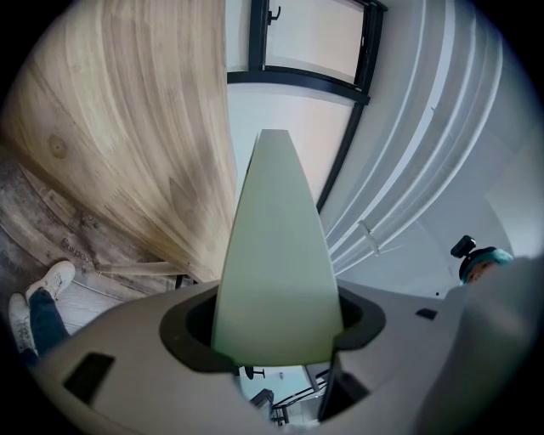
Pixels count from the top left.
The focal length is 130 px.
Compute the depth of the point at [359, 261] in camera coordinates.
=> Roughly 52.0 inches.
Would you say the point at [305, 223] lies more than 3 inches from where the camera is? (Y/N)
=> Y
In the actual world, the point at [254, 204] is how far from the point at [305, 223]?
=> Somewhere around 1.9 inches.
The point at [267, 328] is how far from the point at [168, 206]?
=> Estimated: 6.6 inches.
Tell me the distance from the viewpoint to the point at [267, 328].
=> I'd estimate 2.3 inches.
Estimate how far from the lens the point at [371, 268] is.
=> Around 77.8 inches.
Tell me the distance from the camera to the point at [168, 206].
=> Depth: 5.4 inches.
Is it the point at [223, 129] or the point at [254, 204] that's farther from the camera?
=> The point at [223, 129] is farther.
